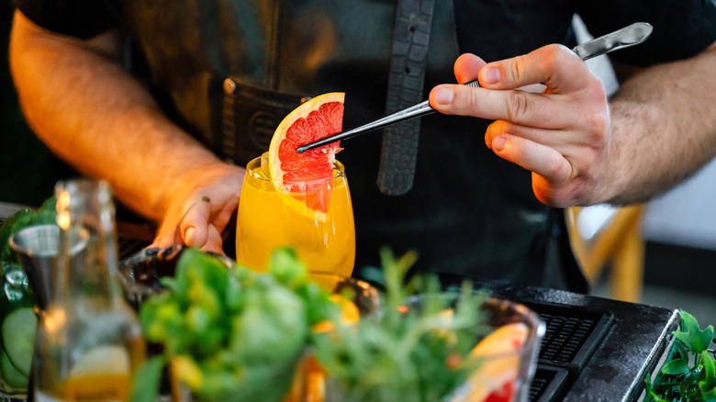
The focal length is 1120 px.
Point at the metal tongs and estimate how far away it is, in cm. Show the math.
Position in the image: (425, 107)
Edge pixels: (298, 151), (651, 27)
Span in the image = √((651 − 298)² + (151 − 27)²) = 374 px
True span ≈ 27.6 cm
Distance = focal length × true span / span in the image = 1120 × 27.6 / 374 = 82.7 cm
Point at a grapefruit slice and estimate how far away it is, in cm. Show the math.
Position in the image: (309, 161)
Edge pixels: (297, 211), (317, 96)
Span in the image = √((317 − 297)² + (211 − 96)²) = 117 px
True span ≈ 8.4 cm
Distance = focal length × true span / span in the image = 1120 × 8.4 / 117 = 80.4 cm
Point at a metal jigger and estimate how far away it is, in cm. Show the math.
Position in the image: (42, 258)
Edge pixels: (39, 308), (45, 225)
Span in the image = √((45 − 39)² + (308 − 225)²) = 83 px
True span ≈ 4.6 cm
Distance = focal length × true span / span in the image = 1120 × 4.6 / 83 = 62.1 cm
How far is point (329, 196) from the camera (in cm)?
80.2
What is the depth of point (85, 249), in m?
0.582
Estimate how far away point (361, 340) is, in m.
0.549
